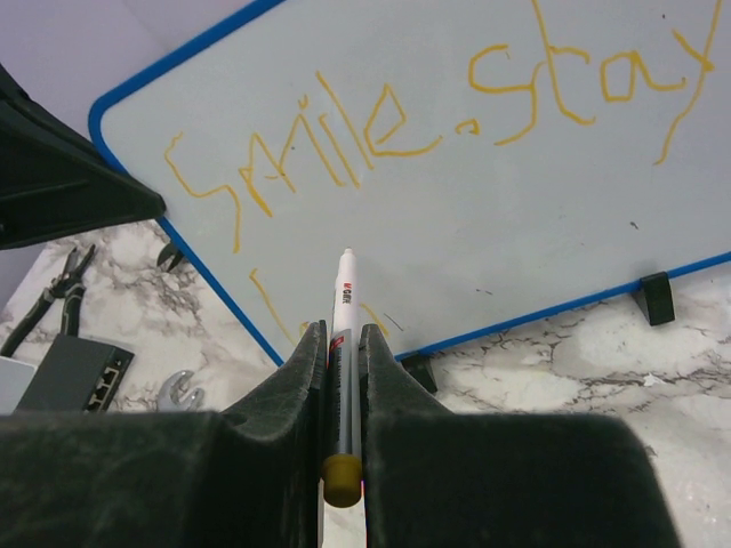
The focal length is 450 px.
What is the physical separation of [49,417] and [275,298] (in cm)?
23.4

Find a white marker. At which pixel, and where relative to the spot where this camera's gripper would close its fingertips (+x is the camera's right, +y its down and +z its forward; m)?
[345,291], offset (-0.003, -0.014, 0.024)

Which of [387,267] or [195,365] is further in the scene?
[195,365]

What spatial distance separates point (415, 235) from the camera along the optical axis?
9.22 inches

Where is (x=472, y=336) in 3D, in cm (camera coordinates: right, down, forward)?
(6.4, 3.6, 27.7)

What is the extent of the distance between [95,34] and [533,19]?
2.521 feet

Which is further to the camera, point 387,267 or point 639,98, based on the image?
point 387,267

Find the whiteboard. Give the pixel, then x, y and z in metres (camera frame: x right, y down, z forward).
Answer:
(514, 218), at (0.072, -0.029, 0.222)

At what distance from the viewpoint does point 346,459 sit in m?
0.09

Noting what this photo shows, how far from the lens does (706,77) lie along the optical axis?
0.569ft

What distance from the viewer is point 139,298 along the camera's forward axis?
471 mm

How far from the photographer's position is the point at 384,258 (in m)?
0.24

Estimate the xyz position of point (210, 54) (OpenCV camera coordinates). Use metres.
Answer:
(-0.068, -0.096, 0.190)

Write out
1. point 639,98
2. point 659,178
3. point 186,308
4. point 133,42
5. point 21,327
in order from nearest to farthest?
point 639,98 → point 659,178 → point 186,308 → point 21,327 → point 133,42

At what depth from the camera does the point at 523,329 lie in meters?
0.29

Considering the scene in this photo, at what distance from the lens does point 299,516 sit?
2.81 inches

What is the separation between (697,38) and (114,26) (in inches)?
32.58

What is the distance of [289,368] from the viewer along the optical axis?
0.11 m

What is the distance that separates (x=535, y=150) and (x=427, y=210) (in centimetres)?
5.7
